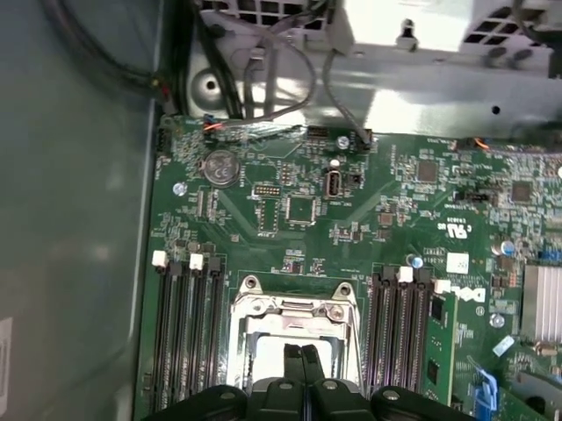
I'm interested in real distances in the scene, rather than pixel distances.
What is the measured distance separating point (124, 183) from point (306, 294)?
11.8 cm

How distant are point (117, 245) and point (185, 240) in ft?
0.14

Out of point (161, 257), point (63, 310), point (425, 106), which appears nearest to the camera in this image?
point (63, 310)

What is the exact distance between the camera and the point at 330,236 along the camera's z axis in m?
0.21

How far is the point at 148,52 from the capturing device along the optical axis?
191 millimetres

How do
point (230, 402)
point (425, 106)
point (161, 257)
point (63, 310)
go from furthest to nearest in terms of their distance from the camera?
point (425, 106), point (161, 257), point (63, 310), point (230, 402)

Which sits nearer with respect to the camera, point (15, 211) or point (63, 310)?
point (15, 211)

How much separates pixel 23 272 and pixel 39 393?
47mm

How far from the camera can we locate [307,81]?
22.3 cm

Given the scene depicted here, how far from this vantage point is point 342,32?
13.5 cm

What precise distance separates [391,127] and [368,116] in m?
0.02

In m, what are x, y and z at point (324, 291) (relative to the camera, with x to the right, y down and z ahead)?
(0.025, 0.046, 0.206)

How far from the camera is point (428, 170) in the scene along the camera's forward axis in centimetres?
20.8

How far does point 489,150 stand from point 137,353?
0.805ft

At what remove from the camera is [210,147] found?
20.8 centimetres

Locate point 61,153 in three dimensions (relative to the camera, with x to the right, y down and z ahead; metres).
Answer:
(-0.079, -0.022, 0.123)

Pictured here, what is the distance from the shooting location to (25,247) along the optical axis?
109 mm

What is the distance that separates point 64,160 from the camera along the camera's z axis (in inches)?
4.95

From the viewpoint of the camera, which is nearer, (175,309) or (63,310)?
(63,310)

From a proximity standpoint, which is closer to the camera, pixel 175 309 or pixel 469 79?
pixel 175 309

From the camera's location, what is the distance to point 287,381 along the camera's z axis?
0.11m

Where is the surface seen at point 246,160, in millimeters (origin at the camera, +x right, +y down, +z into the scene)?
(-21, -33, 208)

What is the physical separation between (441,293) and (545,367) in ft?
0.29
